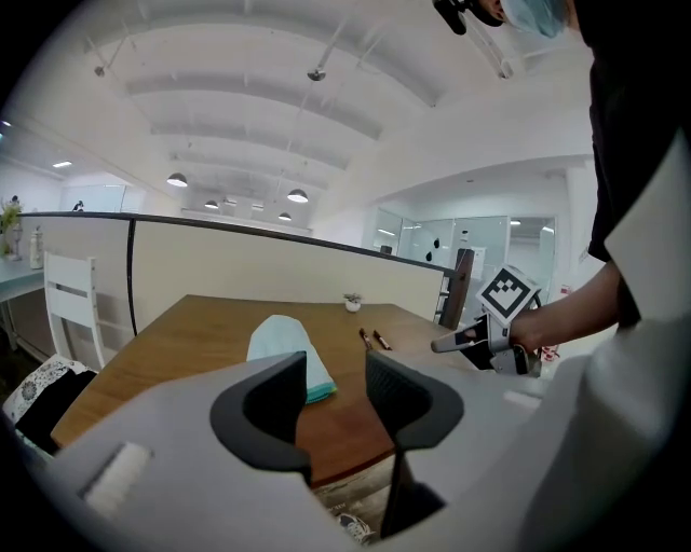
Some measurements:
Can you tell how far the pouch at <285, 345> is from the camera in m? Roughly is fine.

0.3 meters.

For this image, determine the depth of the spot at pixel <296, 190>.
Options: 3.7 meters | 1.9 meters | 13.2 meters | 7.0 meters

3.7 meters

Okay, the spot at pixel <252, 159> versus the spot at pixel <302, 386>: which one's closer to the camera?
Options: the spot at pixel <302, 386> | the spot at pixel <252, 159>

the spot at pixel <302, 386>

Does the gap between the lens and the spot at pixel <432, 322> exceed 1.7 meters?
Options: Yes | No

No

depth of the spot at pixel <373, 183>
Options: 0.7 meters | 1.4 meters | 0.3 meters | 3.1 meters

3.1 meters

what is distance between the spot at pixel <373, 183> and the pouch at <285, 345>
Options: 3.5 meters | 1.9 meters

3.5 meters

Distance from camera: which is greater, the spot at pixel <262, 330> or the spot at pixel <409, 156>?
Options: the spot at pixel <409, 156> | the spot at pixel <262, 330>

the spot at pixel <409, 156>

